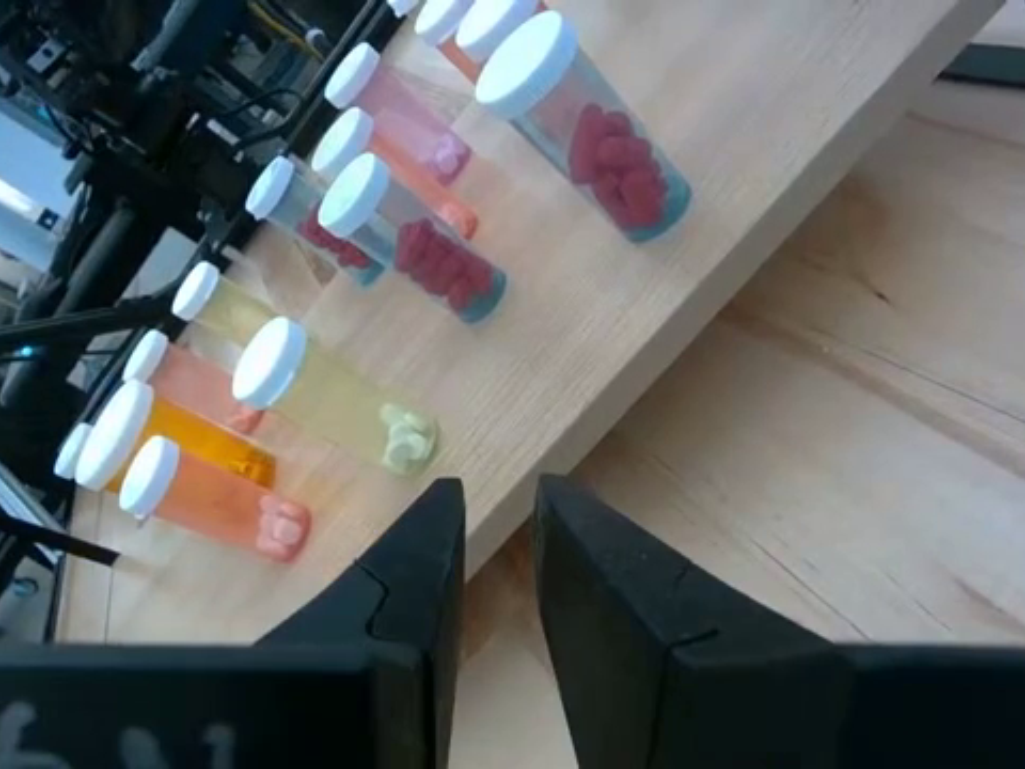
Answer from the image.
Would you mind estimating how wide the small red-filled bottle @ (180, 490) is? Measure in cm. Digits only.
2.4
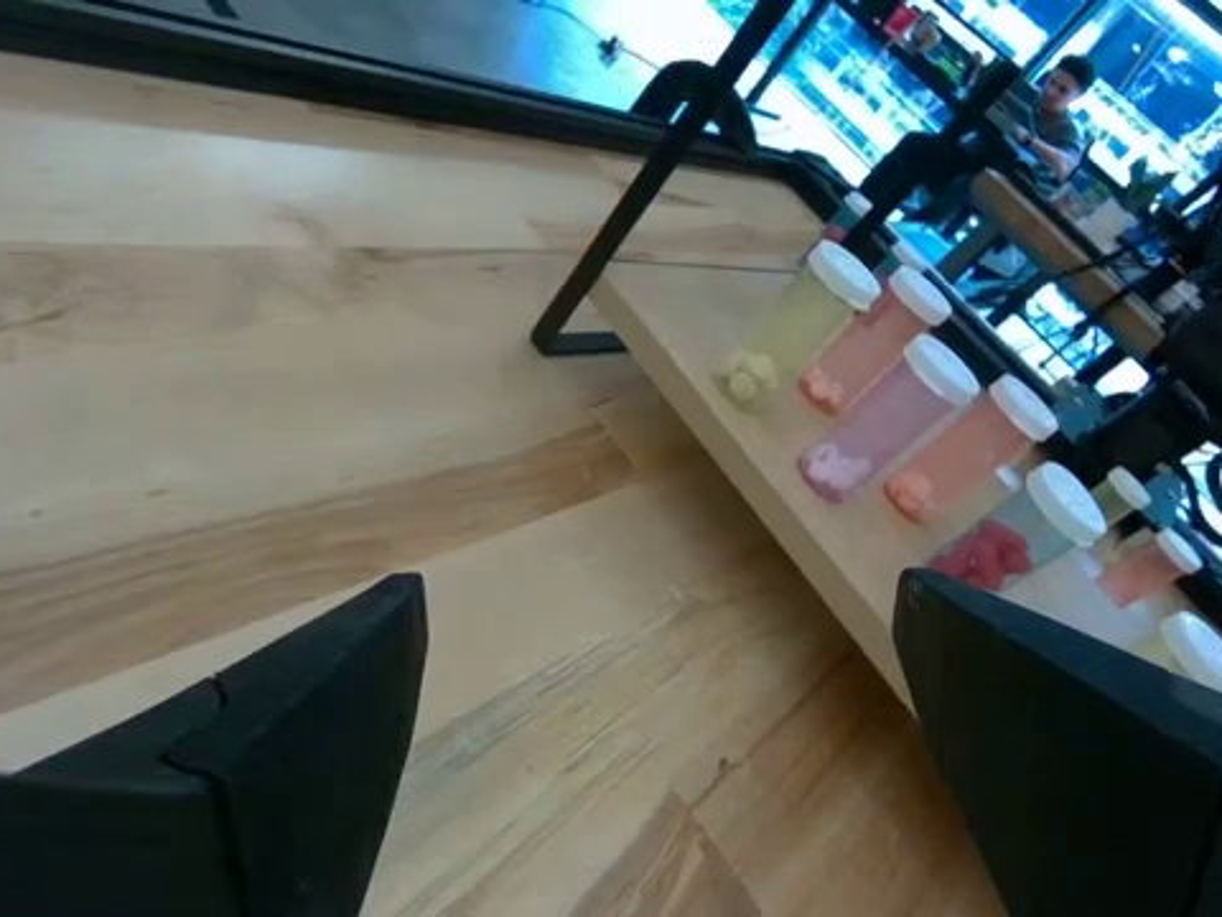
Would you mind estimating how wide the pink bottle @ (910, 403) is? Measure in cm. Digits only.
2.3
